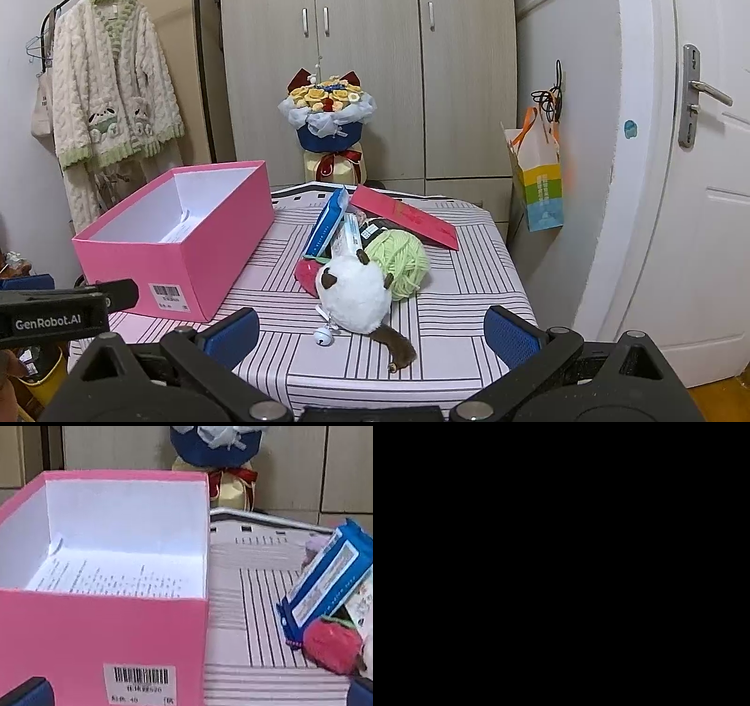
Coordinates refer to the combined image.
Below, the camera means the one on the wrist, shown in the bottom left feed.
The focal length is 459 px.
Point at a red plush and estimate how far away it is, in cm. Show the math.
Pixel: (328, 643)
Opposite edges: (324, 668), (340, 623)
Size in pixels = √((340 − 324)² + (668 − 623)²) = 48 px
Actual size ≈ 4.2 cm
Depth = focal length × actual size ÷ size in pixels = 459 × 4.2 ÷ 48 = 40.2 cm
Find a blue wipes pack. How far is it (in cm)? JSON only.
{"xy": [331, 569], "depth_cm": 42.2}
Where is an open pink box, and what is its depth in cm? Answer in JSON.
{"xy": [79, 625], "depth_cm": 29.0}
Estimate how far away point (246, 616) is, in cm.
46.8
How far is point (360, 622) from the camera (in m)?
0.40
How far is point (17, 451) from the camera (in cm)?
126.0
